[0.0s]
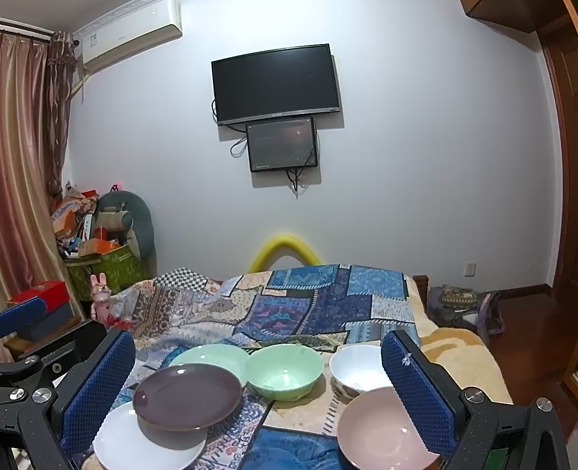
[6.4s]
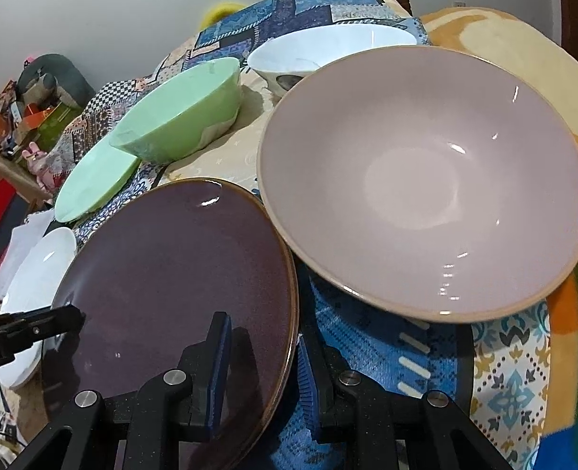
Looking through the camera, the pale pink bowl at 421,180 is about 0.15 meters away.
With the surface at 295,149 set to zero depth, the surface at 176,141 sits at 0.07 meters.
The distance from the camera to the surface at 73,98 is 1.19 meters.
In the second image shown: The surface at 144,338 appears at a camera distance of 0.14 meters.
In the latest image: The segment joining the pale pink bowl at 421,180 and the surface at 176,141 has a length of 0.18 meters.
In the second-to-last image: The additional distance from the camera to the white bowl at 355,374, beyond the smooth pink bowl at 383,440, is 0.17 meters.
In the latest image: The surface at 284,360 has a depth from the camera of 0.10 meters.
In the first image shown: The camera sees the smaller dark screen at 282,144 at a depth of 1.62 meters.
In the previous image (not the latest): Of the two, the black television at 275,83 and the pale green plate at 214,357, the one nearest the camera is the pale green plate.
